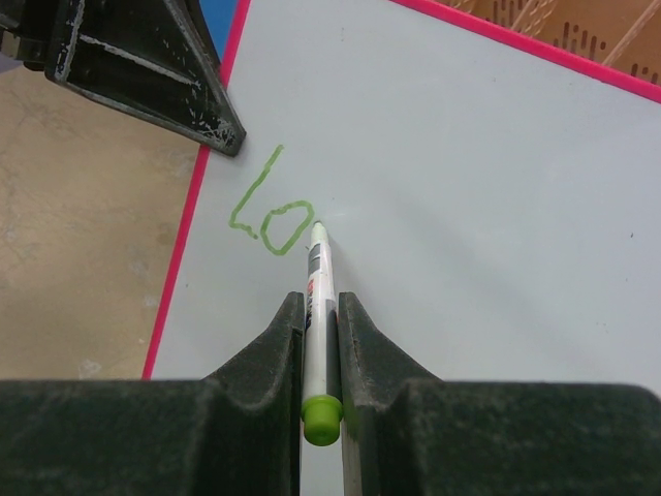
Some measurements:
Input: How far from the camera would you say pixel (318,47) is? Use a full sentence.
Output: Seen from the camera, pixel (318,47) lies at a depth of 0.202 metres.
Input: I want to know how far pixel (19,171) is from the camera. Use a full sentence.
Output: Pixel (19,171) sits 0.413 metres from the camera.
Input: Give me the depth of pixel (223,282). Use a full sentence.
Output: Looking through the camera, pixel (223,282) is about 0.240 metres away.
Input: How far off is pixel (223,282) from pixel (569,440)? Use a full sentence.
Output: The Euclidean distance from pixel (569,440) to pixel (223,282) measures 0.222 metres.
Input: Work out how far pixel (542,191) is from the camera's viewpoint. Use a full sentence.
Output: Pixel (542,191) is at a depth of 0.204 metres.
